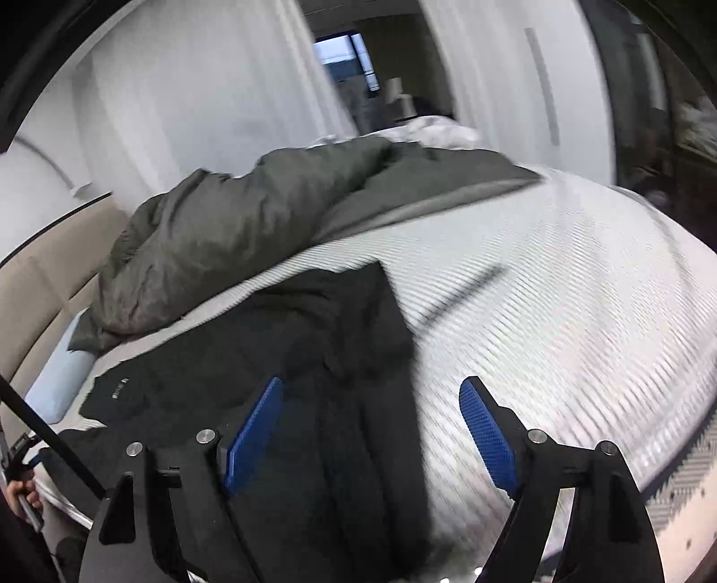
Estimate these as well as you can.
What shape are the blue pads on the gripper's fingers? Roughly rectangular, with rounded corners
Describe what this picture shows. A wide-angle view from a gripper with two blue-padded fingers shows a bed with a white mattress, a black garment laid out on it, a bunched-up grey duvet and pale curtains behind.
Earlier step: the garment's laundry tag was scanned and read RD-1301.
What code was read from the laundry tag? RD-1301
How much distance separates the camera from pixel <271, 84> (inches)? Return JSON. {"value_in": 50}
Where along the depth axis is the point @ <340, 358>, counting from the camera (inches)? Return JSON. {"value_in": 10}
